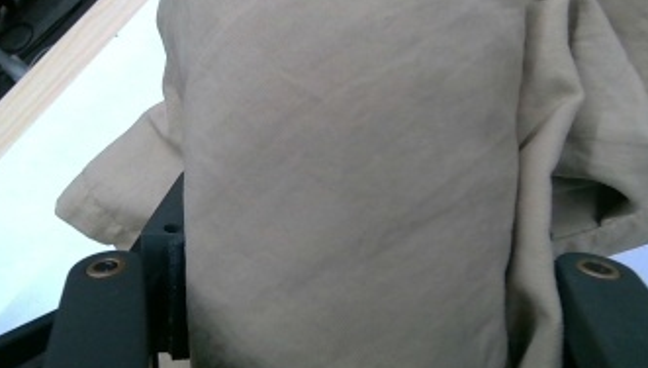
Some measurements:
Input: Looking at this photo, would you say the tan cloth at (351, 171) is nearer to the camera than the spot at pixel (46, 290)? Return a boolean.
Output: true
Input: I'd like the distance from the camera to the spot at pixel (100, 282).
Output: Maybe 2.7 inches.
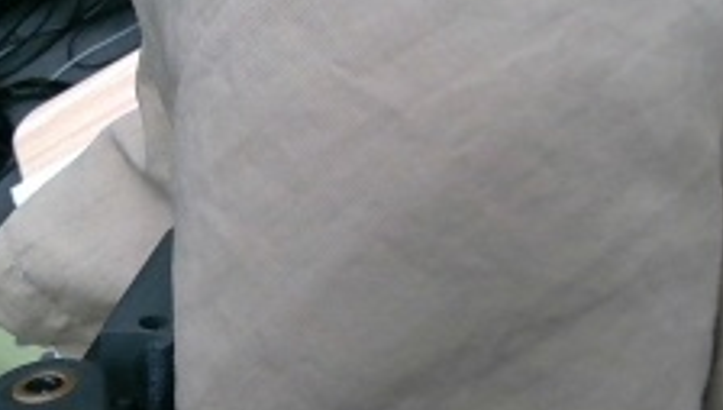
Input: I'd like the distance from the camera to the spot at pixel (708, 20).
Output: Maybe 2.7 inches.
